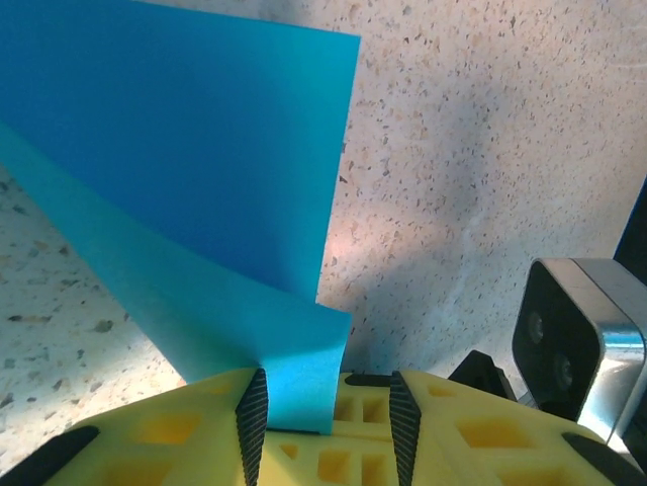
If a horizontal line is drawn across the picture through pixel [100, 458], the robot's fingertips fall above it.
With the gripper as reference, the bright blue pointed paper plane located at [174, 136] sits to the left.
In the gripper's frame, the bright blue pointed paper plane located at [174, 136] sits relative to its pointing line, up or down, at 5.5 cm up.
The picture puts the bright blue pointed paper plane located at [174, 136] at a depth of 8.3 cm.
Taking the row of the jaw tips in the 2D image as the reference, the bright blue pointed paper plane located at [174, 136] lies above it.
